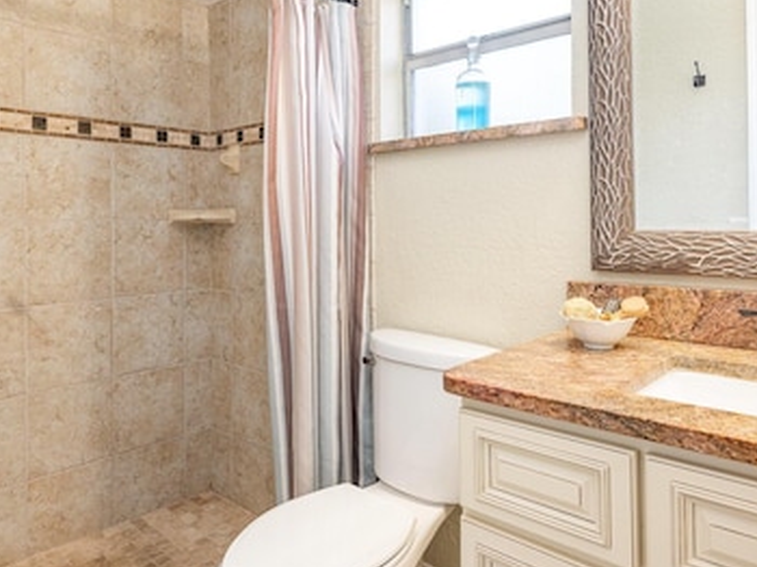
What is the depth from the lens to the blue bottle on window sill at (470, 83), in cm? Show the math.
Opposite edges: (473, 36), (472, 130)
Real size parallel to the image plane ≈ 29.7 cm
Size in the image = sqrt((473 - 472)^2 + (130 - 36)^2) = 94 px
Focal length ≈ 570 px
Depth = focal length * real size / size in the image = 570 * 29.7 / 94 = 180.1 cm
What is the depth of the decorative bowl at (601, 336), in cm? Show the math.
Opposite edges: (565, 323), (635, 324)
Real size parallel to the image plane ≈ 14.6 cm
Size in the image = sqrt((635 - 565)^2 + (324 - 323)^2) = 70 px
Depth = focal length * real size / size in the image = 570 * 14.6 / 70 = 118.9 cm
